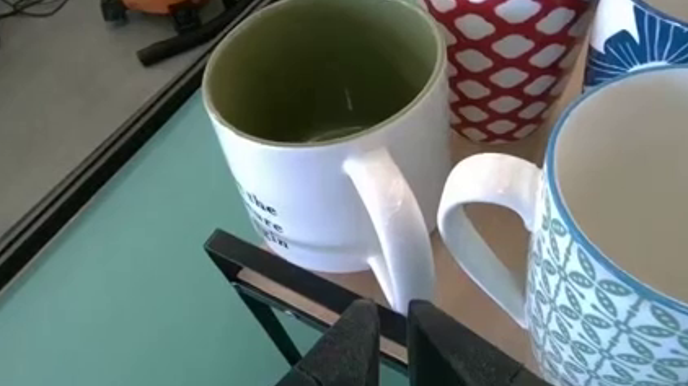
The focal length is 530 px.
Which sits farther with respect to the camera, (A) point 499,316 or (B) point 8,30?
(B) point 8,30

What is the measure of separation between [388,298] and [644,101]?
0.374 ft

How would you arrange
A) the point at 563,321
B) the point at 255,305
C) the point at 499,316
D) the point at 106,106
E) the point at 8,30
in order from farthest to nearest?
the point at 8,30 > the point at 106,106 > the point at 255,305 > the point at 499,316 > the point at 563,321

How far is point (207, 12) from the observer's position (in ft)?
7.228

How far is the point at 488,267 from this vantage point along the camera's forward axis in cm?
18.1

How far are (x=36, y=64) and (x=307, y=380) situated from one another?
254.6cm

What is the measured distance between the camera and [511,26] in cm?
21.2

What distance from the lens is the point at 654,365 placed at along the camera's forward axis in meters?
0.129

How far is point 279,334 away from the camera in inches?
12.84

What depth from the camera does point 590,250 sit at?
0.120 m

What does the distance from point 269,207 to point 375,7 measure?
95 mm

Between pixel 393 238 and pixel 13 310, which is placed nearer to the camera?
pixel 393 238

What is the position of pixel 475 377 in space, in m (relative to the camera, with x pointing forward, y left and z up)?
(0.069, -0.018, -0.025)

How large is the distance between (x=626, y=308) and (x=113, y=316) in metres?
0.403

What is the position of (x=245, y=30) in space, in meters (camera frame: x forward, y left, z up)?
(0.230, 0.042, 0.069)

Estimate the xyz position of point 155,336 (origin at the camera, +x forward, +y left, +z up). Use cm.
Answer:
(40.7, 14.8, -11.3)

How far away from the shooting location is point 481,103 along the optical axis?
0.250 metres

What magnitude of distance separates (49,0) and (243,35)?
277.3 cm

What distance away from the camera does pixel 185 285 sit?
0.432 m

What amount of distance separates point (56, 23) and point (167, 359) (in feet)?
8.039

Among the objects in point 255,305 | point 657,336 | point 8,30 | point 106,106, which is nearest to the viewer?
point 657,336

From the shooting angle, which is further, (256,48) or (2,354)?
(2,354)

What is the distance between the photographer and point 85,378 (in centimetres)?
39.3
